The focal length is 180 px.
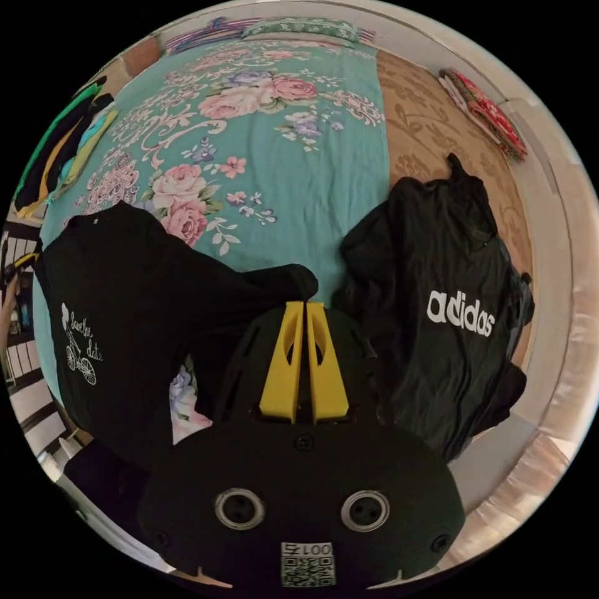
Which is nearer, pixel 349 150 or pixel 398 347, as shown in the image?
pixel 398 347

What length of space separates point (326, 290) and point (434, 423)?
15.76 inches

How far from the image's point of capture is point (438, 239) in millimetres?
305

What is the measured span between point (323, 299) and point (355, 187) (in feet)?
0.750

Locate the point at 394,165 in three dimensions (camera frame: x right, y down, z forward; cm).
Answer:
(22.2, -31.6, 30.6)

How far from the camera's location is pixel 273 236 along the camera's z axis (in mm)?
282

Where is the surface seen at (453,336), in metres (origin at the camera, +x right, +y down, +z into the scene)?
(0.327, 0.076, 0.281)

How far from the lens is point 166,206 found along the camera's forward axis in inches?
9.91

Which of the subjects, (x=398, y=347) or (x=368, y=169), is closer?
(x=398, y=347)

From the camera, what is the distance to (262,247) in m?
0.280

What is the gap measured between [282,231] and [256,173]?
0.415 ft

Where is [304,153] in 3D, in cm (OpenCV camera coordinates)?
(0.9, -28.7, 27.8)

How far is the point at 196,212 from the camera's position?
0.854 ft

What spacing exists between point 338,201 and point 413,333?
10.14 inches

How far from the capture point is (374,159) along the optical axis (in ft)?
0.970

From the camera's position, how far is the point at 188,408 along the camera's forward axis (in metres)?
0.265

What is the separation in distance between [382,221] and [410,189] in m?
0.105

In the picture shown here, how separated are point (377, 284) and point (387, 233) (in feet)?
0.357

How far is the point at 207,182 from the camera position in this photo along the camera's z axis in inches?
10.22

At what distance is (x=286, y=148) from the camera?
27.3 cm
